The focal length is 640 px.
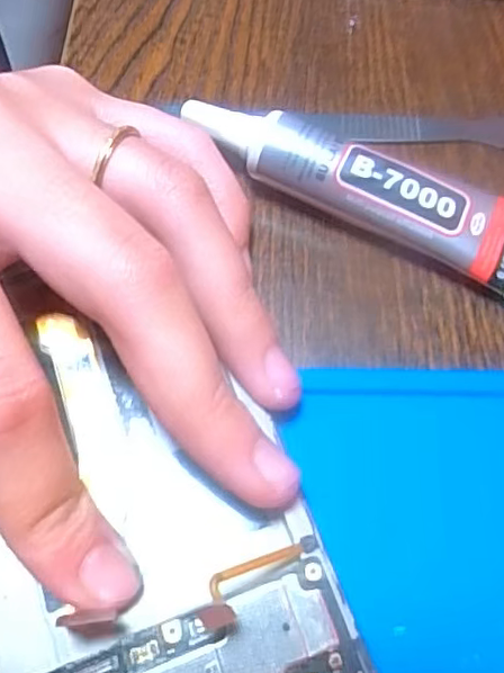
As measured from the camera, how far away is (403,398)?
150mm

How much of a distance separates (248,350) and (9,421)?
0.164 ft

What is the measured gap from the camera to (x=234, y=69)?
0.649ft

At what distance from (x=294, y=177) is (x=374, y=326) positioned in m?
0.044

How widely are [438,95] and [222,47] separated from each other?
0.070 m

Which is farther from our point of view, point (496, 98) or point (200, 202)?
point (496, 98)

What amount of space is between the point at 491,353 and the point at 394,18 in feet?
0.401

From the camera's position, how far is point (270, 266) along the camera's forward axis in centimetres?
16.8

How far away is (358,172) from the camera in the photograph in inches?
6.35

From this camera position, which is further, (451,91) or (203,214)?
(451,91)

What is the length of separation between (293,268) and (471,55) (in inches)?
3.96

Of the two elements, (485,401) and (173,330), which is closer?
(173,330)

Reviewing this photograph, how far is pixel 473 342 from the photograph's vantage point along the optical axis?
15.9 cm

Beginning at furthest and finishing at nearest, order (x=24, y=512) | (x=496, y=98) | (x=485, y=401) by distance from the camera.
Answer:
(x=496, y=98), (x=485, y=401), (x=24, y=512)

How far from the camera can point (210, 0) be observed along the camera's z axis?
8.31 inches

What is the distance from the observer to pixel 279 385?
0.456 feet

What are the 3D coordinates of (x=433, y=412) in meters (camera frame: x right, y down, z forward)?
(0.042, 0.017, 0.150)

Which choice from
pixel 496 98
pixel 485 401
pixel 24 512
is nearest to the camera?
pixel 24 512

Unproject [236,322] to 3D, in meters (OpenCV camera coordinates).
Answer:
(-0.003, -0.003, 0.137)

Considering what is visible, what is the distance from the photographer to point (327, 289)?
165mm

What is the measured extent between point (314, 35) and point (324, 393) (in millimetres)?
124

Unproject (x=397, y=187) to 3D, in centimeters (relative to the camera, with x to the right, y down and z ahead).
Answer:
(3.7, -3.8, 16.1)

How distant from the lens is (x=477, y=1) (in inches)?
8.39
